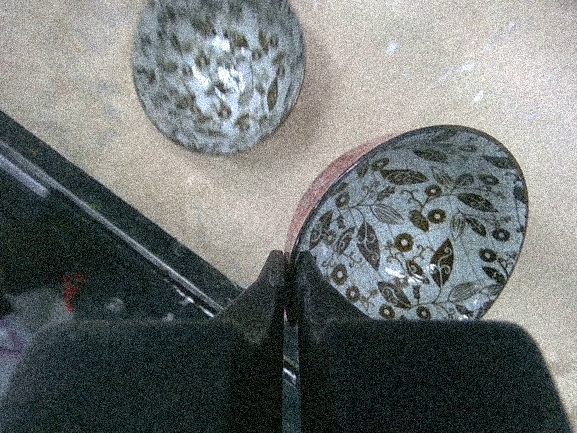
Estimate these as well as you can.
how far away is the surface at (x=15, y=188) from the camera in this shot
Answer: ~33.4 centimeters
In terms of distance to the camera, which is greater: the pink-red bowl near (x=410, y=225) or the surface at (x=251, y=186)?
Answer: the surface at (x=251, y=186)
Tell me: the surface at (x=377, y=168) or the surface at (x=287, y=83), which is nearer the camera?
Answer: the surface at (x=377, y=168)
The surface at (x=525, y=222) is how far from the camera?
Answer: ~16.6 centimeters
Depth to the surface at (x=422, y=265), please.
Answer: ~18.9 centimeters
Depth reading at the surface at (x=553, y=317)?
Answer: ~26.4 centimeters
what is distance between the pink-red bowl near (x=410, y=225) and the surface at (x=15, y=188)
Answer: ~36.0 centimeters
